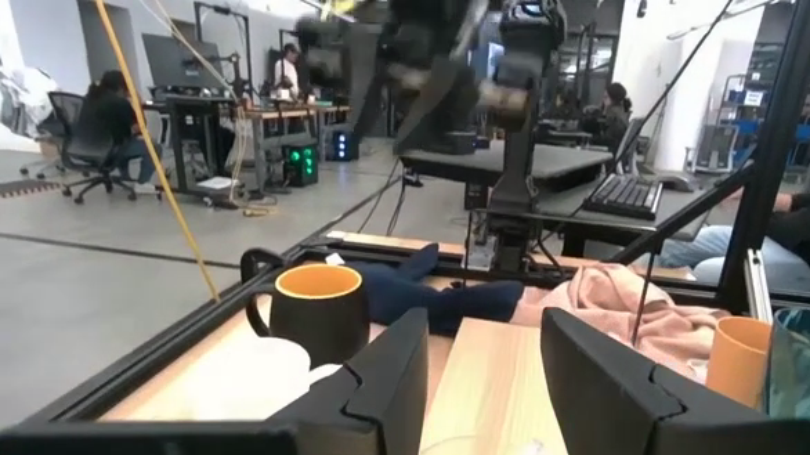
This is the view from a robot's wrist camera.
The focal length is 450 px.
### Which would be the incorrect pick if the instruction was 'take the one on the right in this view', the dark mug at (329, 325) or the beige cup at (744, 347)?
the dark mug

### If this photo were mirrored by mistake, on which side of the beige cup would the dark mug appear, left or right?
right

